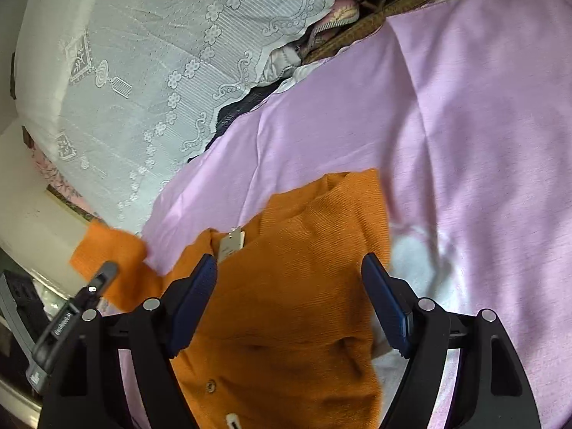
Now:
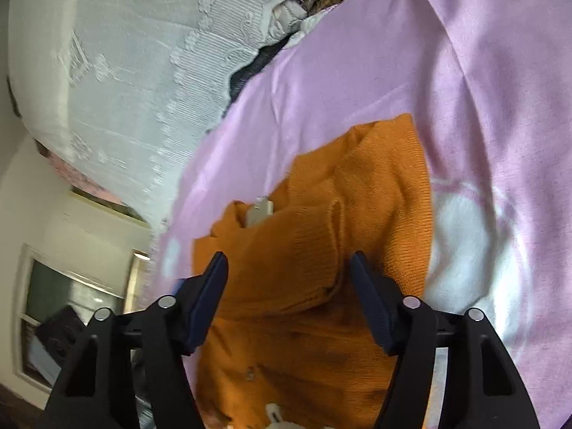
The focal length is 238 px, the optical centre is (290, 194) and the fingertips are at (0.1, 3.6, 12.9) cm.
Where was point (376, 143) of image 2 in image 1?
[345, 191]
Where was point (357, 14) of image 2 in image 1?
[345, 69]
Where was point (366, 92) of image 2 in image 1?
[341, 144]
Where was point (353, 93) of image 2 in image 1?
[329, 144]
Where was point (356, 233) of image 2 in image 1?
[321, 261]
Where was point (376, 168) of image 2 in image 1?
[344, 211]
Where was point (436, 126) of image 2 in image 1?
[396, 179]
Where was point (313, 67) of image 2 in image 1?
[298, 114]
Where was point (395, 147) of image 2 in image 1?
[362, 195]
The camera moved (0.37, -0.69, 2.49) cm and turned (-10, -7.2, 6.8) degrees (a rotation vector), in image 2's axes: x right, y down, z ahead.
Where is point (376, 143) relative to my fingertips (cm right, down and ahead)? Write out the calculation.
Match in image 1: (345, 191)
Lens distortion: small
With the camera's turn undone = (345, 191) rotated by (10, 7.2, -6.8) degrees = (376, 139)
Parallax in y = 139 − 143 = -4 px, too small to triangulate
Depth by eye ≈ 13.3 cm
Right of the camera ≈ 5.1 cm
Down from the camera ≈ -3.0 cm
From the fingertips = (right, down, depth) − fingertips = (5.1, -3.0, 13.3) − (0.1, 3.6, 12.9) = (5.0, -6.6, 0.4) cm
Would closing now pinch that exact spot? no
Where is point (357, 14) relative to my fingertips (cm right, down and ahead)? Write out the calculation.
Match in image 1: (345, 69)
Lens distortion: too large to triangulate
Depth by eye ≈ 19.9 cm
Right of the camera ≈ 7.4 cm
Down from the camera ≈ -20.1 cm
From the fingertips = (right, down, depth) − fingertips = (7.4, -20.1, 19.9) − (0.1, 3.6, 12.9) = (7.3, -23.7, 7.0) cm
Would closing now pinch that exact spot? no
